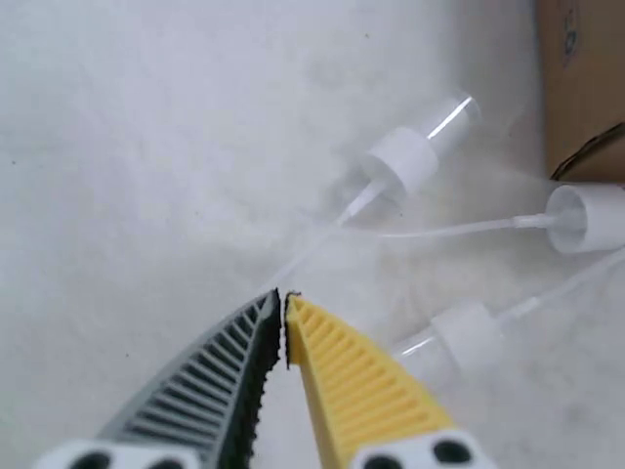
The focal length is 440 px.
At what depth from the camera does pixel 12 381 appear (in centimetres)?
16.1

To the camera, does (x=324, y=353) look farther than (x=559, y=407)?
No

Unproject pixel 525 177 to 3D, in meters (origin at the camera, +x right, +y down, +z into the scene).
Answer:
(0.079, -0.022, 0.165)

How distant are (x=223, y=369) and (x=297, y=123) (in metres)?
0.106

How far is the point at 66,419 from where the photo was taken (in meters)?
0.157

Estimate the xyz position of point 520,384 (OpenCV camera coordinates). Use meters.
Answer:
(0.070, 0.050, 0.150)

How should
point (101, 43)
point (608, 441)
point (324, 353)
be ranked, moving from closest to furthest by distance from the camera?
point (324, 353), point (608, 441), point (101, 43)

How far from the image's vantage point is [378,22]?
183 mm

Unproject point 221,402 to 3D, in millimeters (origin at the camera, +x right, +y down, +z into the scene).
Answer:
(-20, 35, 93)

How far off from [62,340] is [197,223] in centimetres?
6.5

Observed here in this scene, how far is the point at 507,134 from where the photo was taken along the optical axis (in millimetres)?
169

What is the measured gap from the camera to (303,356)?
0.383 ft

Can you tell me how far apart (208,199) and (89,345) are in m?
0.069

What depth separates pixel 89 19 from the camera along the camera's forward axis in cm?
19.2

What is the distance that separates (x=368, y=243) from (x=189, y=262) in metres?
0.067

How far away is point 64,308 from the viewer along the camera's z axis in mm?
165

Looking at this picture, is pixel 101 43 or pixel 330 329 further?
pixel 101 43

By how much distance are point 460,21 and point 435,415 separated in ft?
0.517

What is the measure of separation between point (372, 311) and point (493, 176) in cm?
6.8

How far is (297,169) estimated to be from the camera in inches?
6.72

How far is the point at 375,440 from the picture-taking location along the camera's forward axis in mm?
85

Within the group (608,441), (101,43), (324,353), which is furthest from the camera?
(101,43)
